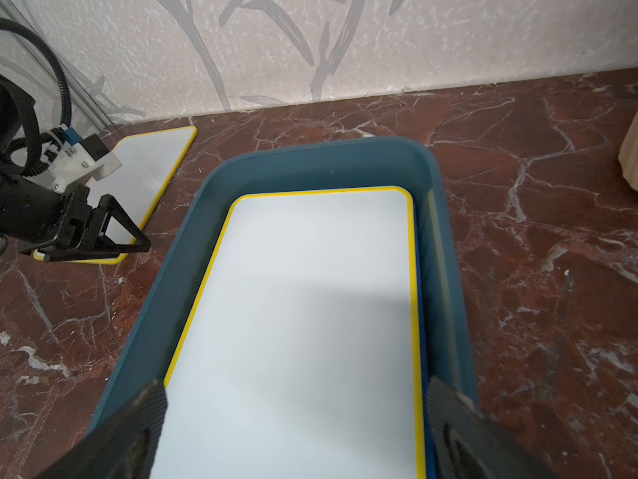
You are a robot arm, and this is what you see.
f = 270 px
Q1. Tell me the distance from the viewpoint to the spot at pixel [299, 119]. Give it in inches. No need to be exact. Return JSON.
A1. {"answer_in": 18}

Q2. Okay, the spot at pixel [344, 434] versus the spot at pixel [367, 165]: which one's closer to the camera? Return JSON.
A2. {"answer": "spot at pixel [344, 434]"}

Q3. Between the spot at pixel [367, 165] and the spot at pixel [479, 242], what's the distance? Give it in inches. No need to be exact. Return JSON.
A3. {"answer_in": 5}

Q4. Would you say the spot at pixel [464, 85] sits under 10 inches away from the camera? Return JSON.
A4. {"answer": false}

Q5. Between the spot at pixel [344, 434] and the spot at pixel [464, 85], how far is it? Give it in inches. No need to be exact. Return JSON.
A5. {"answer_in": 19}

